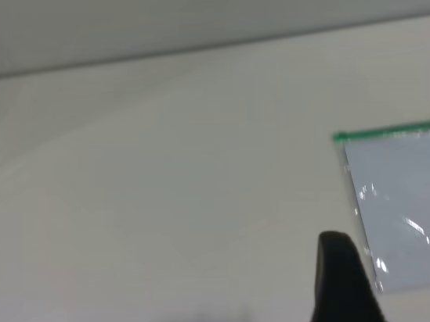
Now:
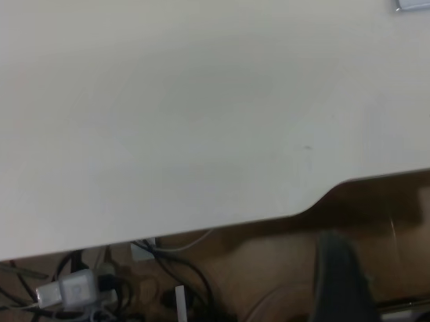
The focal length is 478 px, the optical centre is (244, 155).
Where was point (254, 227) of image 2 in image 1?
out of view
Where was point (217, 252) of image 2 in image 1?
out of view
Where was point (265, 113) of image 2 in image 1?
out of view
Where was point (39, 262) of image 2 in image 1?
out of view
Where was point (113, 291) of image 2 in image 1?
out of view
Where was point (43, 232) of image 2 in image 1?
out of view
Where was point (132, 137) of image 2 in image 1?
out of view
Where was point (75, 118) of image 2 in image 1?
out of view
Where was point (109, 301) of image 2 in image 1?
out of view
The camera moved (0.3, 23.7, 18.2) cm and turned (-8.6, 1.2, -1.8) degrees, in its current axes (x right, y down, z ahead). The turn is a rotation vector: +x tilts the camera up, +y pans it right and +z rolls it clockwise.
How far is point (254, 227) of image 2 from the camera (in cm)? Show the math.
In image 1: out of view, so can't triangulate
Depth ≈ 120.2 cm
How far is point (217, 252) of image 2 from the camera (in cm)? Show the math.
In image 1: out of view, so can't triangulate
Depth ≈ 118.7 cm
